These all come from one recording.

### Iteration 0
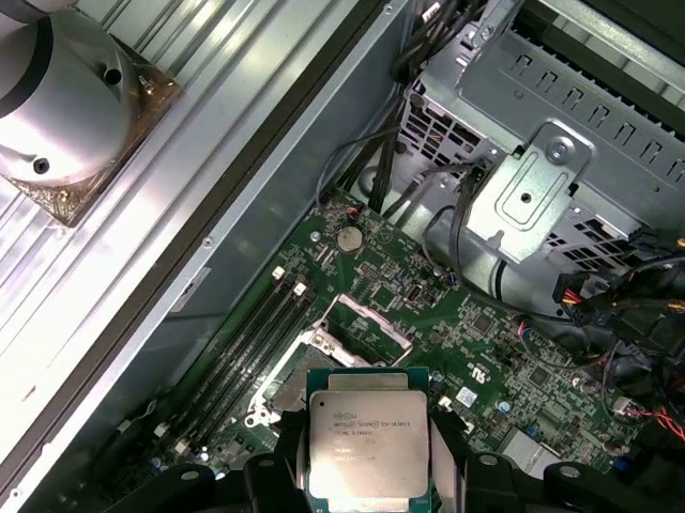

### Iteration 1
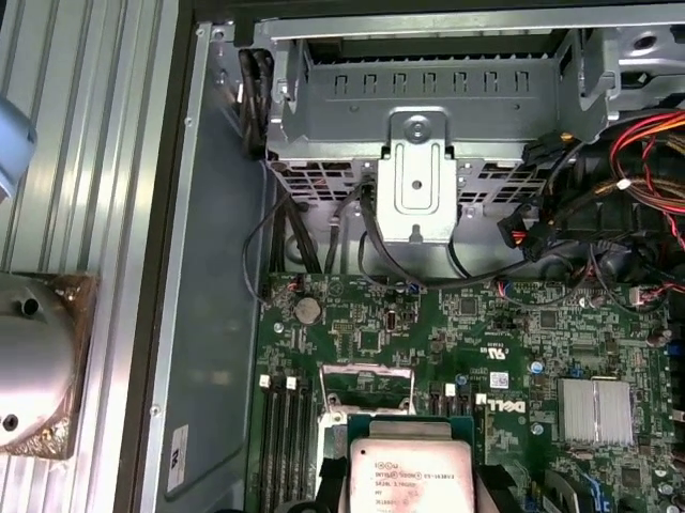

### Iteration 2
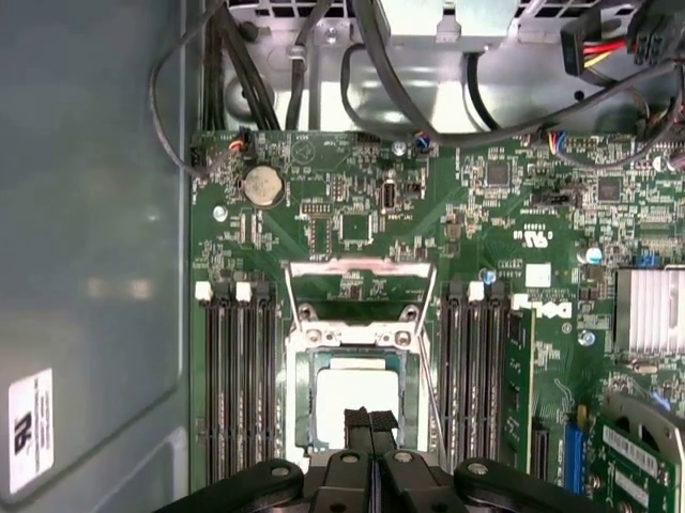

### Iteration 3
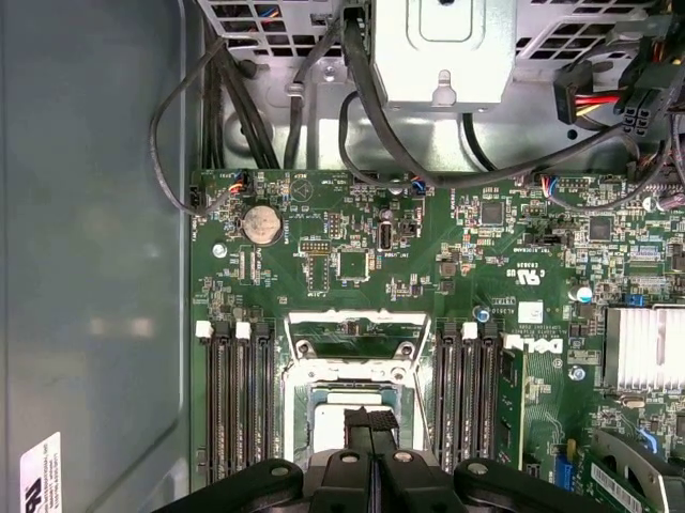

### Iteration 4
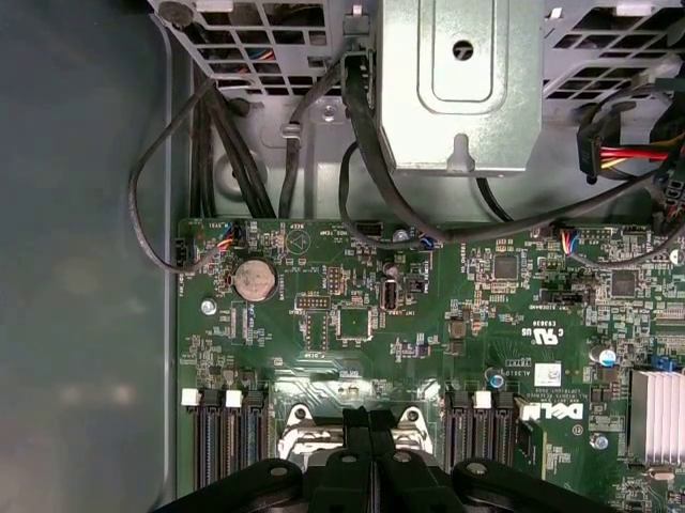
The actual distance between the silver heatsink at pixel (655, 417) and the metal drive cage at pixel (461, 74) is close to 18.6 centimeters.
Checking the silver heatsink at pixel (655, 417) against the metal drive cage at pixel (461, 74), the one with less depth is the metal drive cage.
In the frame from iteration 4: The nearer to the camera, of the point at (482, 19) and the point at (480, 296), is the point at (482, 19).
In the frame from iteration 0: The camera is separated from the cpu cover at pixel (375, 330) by 33.1 centimeters.
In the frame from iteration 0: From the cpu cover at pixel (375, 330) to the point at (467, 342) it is 7.2 centimeters.
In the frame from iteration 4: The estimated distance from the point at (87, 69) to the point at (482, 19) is 12.8 centimeters.
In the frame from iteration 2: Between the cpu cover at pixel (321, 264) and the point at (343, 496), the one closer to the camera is the point at (343, 496).
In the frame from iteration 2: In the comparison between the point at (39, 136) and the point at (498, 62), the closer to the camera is the point at (39, 136).
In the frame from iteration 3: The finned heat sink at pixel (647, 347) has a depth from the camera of 21.7 centimeters.
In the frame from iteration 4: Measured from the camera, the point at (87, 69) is 14.0 centimeters away.
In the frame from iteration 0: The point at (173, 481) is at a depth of 9.9 centimeters.
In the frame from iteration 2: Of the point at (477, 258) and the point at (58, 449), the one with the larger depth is the point at (477, 258).
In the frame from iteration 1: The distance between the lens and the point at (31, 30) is 24.4 centimeters.
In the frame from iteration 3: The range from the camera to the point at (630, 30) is 14.5 centimeters.
